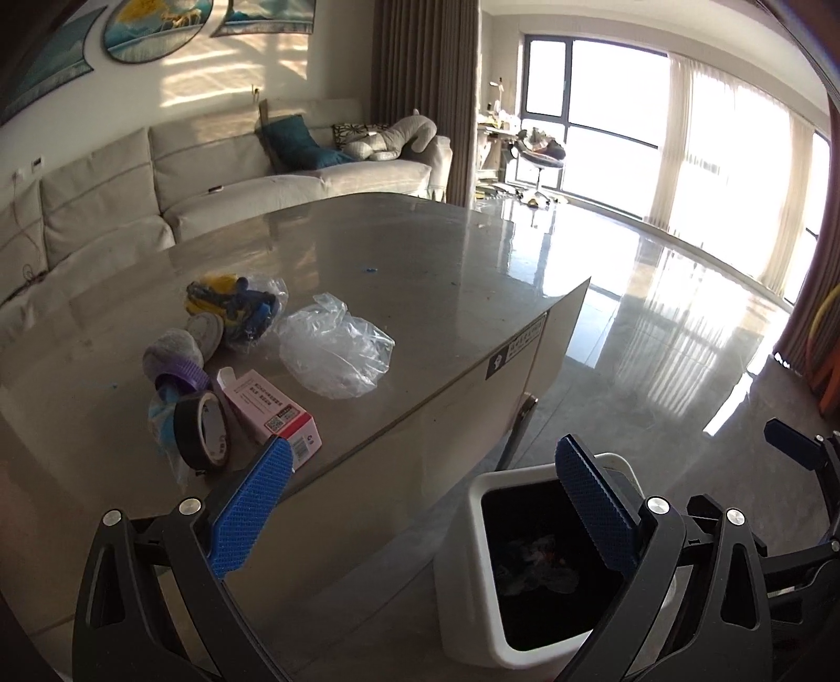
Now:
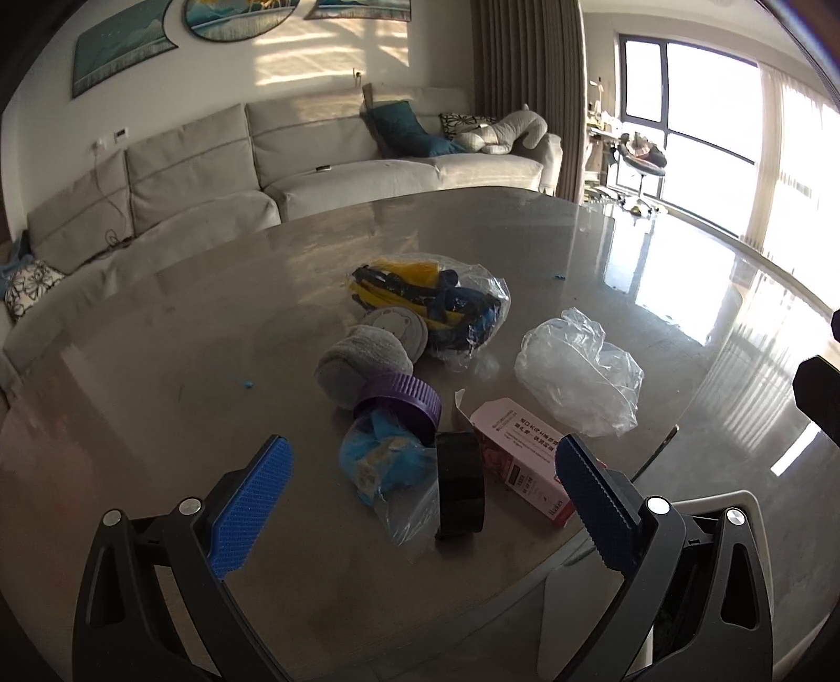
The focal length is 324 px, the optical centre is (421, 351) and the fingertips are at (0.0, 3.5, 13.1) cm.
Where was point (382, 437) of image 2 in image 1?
[169, 403]
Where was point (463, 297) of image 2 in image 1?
[246, 298]
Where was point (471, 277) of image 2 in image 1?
[257, 280]
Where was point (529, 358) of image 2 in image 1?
[280, 338]
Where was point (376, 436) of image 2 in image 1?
[166, 403]
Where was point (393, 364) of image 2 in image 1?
[182, 353]
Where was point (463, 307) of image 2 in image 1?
[244, 305]
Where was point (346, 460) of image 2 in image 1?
[147, 420]
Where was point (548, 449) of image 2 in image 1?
[267, 404]
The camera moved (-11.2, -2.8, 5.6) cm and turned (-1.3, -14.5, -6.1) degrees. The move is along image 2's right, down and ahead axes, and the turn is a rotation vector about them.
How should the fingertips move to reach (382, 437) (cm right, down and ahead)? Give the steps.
In image 1: (169, 403)
Lens distortion: too large to triangulate
Depth by eye ≈ 15.6 cm
Right of the camera = (x − centre x) × depth / focal length = (382 − 421) × 15.6 / 324 = -1.9 cm
Down from the camera = (y − centre y) × depth / focal length = (437 − 351) × 15.6 / 324 = 4.1 cm
From the fingertips = (right, down, depth) − fingertips = (-1.9, 4.1, 15.6) − (0.0, 3.5, 13.1) = (-1.9, 0.6, 2.5) cm
If I closed now, would that point be between the fingertips? no
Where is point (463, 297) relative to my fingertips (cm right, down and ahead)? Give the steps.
In image 1: (246, 298)
Lens distortion: too large to triangulate
Depth by eye ≈ 23.1 cm
Right of the camera = (x − centre x) × depth / focal length = (463 − 421) × 23.1 / 324 = 3.0 cm
Down from the camera = (y − centre y) × depth / focal length = (297 − 351) × 23.1 / 324 = -3.9 cm
From the fingertips = (right, down, depth) − fingertips = (3.0, -3.9, 23.1) − (0.0, 3.5, 13.1) = (3.0, -7.4, 10.0) cm
If I closed now, would that point be between the fingertips? no
